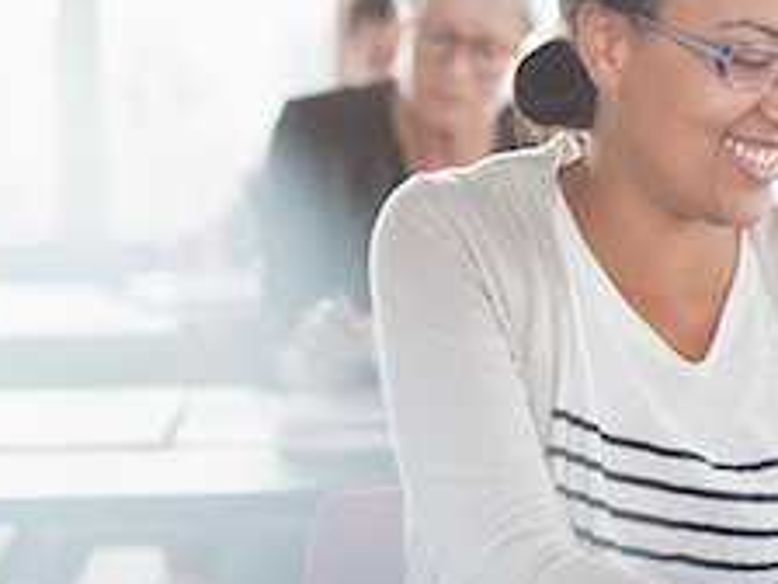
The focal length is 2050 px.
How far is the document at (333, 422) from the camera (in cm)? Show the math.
Edges: (276, 427), (388, 427)
Actual size ≈ 13.5 cm
Apparent size = 388 - 276 = 112 px
Depth = focal length * actual size / apparent size = 2050 * 13.5 / 112 = 247.1 cm
